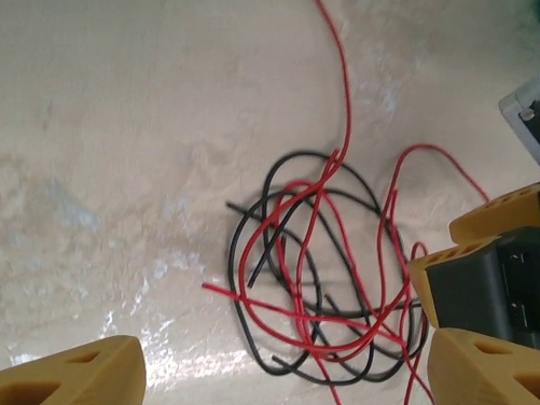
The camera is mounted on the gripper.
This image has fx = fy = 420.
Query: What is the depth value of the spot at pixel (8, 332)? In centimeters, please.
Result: Around 21.3 centimeters.
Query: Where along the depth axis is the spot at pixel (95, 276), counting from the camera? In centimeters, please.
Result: Around 22.9 centimeters.
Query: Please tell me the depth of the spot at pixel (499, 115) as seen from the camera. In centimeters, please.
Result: Around 36.5 centimeters.
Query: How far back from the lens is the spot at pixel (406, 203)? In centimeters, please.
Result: Around 32.3 centimeters.
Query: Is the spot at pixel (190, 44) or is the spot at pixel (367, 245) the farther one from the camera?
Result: The spot at pixel (367, 245).
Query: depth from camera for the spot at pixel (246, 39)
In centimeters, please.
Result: Around 25.8 centimeters.
